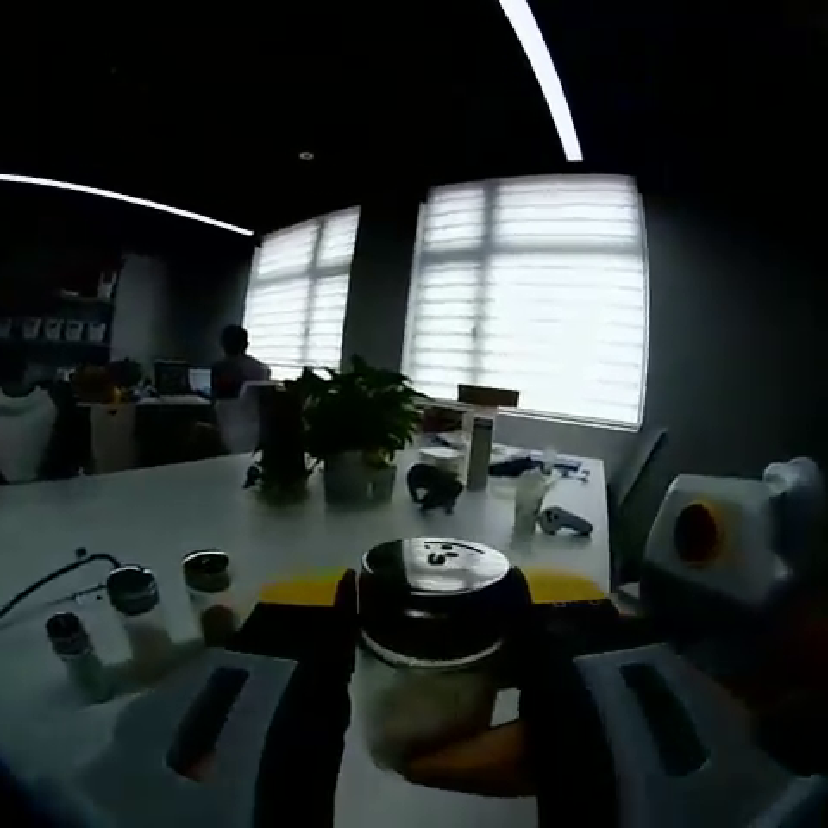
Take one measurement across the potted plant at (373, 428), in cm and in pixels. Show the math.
Physical size ~ 30.7 cm
Edges: (306, 445), (418, 417)
Apparent size = sqrt((418 - 306)**2 + (445 - 417)**2) = 115 px
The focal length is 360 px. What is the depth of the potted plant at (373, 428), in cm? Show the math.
Distance from the camera = focal length * physical size / apparent size = 360 * 30.7 / 115 = 96.1 cm
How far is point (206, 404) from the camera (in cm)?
251.6
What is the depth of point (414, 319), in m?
2.714
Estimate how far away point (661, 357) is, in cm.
184.4
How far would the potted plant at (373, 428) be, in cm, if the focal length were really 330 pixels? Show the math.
Distance from the camera = focal length * physical size / apparent size = 330 * 30.7 / 115 = 88.1 cm
